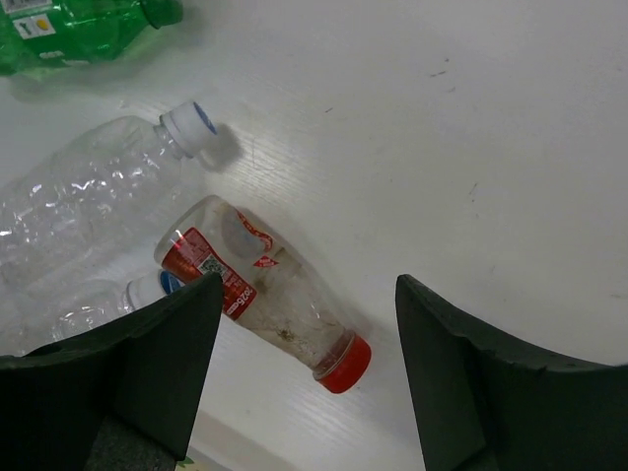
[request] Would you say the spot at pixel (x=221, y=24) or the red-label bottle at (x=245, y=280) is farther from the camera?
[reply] the spot at pixel (x=221, y=24)
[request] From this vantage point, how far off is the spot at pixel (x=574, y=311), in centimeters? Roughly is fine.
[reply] approx. 26 centimeters
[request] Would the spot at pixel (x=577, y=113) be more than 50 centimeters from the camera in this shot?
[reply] no
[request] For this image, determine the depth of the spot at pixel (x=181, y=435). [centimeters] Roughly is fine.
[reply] approx. 11 centimeters
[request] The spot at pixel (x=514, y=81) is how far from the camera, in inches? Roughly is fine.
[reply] approx. 10 inches
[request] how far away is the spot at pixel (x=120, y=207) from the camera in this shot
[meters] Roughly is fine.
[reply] approx. 0.29 meters
